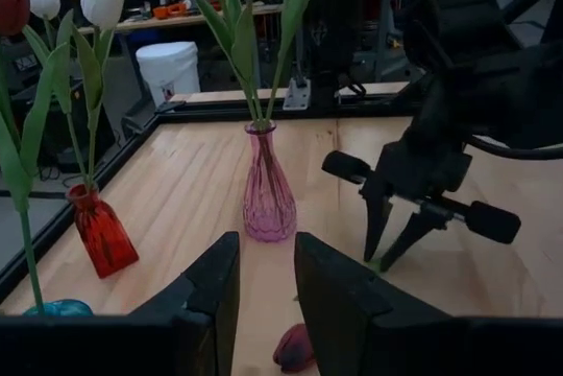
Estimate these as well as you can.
If I tell someone standing where the camera is to look right of the stem located at (31, 261) to find the pink vase located at (270, 207), is that correct advice?
Yes

Suppose someone insists the leaf located at (17, 179) is not farther from the camera than the pink vase located at (270, 207). Are they right or wrong?
Right

To find the stem located at (31, 261) in the image after spotting the pink vase located at (270, 207), should I look right or left?
Left

In a depth visualization where nearer surfaces are drawn brighter, which would appear brighter, the pink vase located at (270, 207) or the leaf located at (17, 179)?
The leaf

